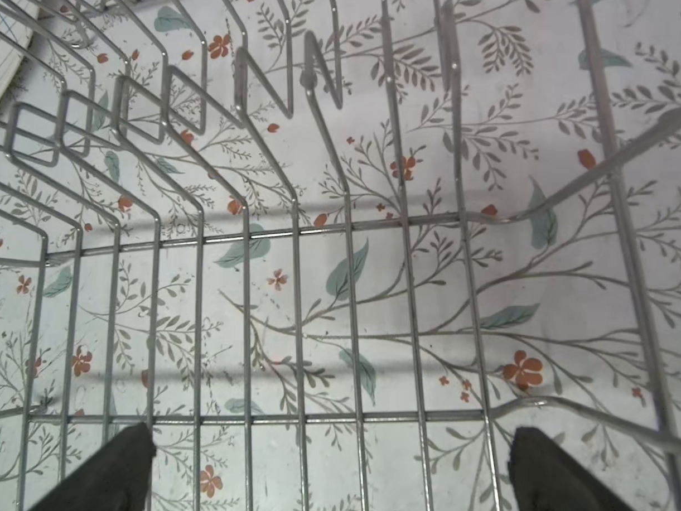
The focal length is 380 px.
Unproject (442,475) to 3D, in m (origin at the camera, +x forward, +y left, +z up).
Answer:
(0.173, -0.045, -0.092)

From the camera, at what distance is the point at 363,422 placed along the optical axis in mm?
183

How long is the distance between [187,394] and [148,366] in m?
0.029

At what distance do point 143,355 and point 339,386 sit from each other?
0.381ft

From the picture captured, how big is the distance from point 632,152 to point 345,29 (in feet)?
0.523

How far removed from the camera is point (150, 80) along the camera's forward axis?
0.242 meters

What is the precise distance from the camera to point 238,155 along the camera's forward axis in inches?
8.60

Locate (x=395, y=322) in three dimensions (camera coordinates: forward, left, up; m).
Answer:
(0.186, -0.027, -0.030)

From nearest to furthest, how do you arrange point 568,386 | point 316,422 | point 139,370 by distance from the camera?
1. point 568,386
2. point 316,422
3. point 139,370

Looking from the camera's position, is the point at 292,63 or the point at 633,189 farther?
the point at 292,63

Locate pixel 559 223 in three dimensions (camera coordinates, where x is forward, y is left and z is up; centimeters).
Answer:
(17.6, -10.2, 1.4)

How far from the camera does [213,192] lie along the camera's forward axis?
21.9cm

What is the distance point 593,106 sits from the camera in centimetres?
17.9

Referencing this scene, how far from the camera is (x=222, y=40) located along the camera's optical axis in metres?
0.233

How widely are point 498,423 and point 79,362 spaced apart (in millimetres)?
233

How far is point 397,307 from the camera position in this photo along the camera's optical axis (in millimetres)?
187

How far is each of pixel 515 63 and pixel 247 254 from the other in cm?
17.0

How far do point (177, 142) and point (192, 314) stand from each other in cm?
10.0

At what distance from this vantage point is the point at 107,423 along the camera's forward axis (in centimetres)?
21.3

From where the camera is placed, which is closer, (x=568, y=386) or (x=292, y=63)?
(x=568, y=386)

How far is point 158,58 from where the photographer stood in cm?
24.3

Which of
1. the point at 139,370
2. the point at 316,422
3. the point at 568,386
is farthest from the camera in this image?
the point at 139,370

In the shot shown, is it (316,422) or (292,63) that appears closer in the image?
(316,422)
